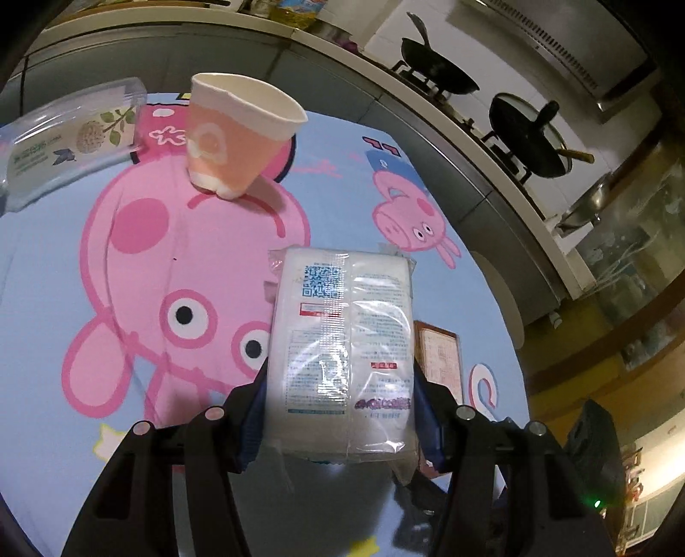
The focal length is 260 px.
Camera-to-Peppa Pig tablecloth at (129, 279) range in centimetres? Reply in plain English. Estimated at 11.8 cm.
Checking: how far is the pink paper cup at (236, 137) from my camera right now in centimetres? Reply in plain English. Depth: 13.5 cm.
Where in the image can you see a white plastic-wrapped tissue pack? (343, 356)
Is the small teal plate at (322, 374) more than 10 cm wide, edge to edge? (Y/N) I can't answer that: there isn't a small teal plate in the photo.
